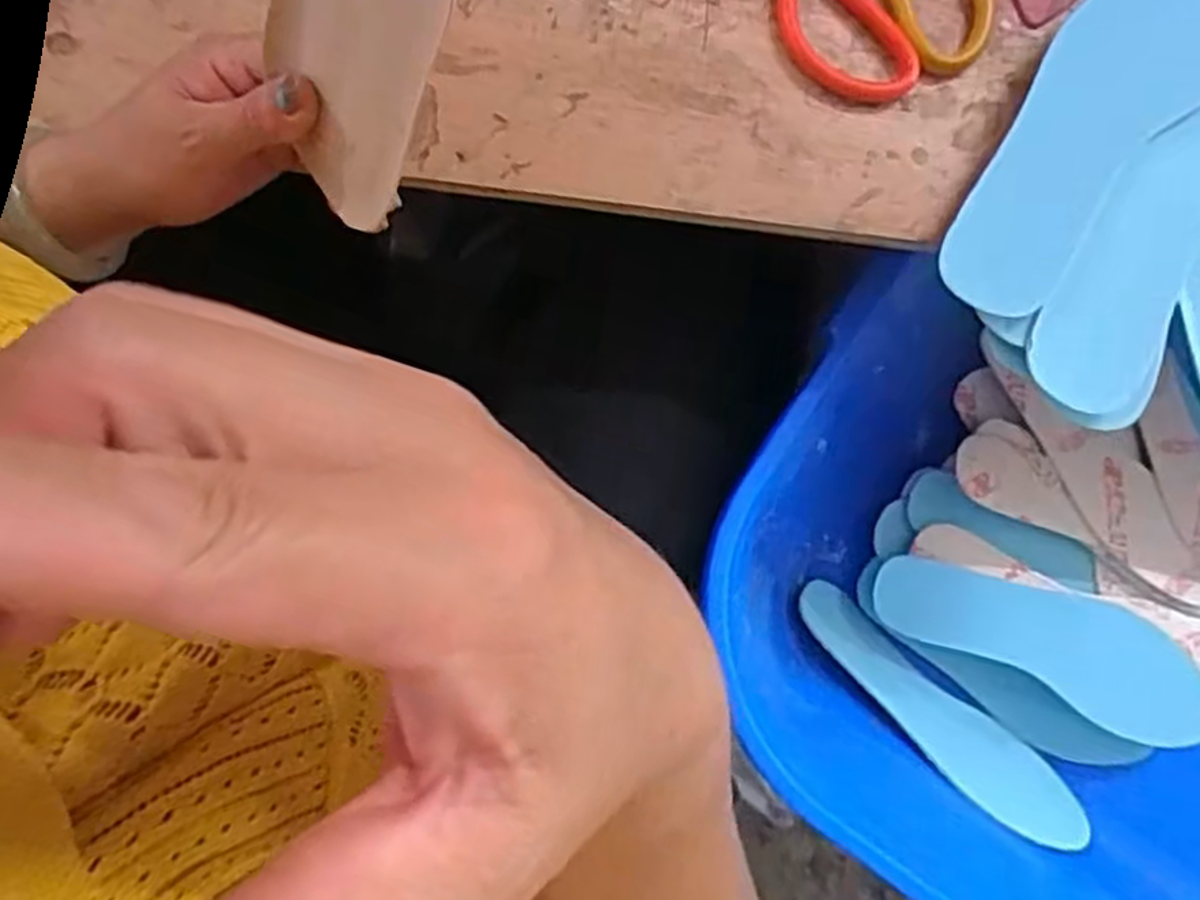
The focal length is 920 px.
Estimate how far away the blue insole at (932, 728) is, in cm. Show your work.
Edge pixels: (798, 603), (1086, 846)
Real size: about 24.4 cm
Apparent size = sqrt((1086 - 798)^2 + (846 - 603)^2) = 377 px
Distance from the camera = focal length * real size / apparent size = 920 * 24.4 / 377 = 59.5 cm
